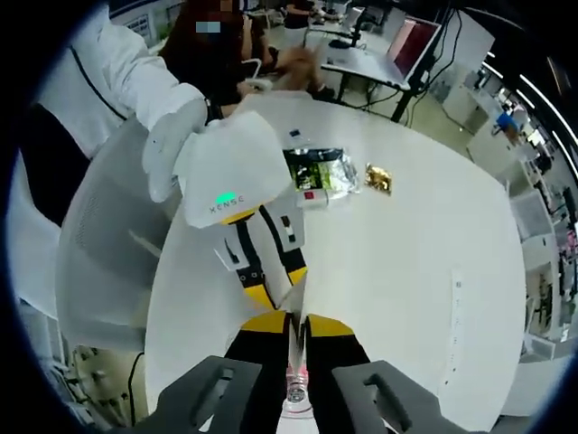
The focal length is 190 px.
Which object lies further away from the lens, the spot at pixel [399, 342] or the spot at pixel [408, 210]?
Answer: The spot at pixel [408, 210].
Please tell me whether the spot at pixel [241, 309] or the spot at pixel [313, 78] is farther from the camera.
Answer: The spot at pixel [313, 78].
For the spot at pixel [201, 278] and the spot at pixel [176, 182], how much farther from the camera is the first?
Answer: Approx. 17.0cm.
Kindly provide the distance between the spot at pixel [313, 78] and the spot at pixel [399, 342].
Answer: Approx. 187.1cm.
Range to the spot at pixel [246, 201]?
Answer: Approx. 9.2cm.
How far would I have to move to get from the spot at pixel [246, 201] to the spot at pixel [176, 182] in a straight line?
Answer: Approx. 5.1cm.
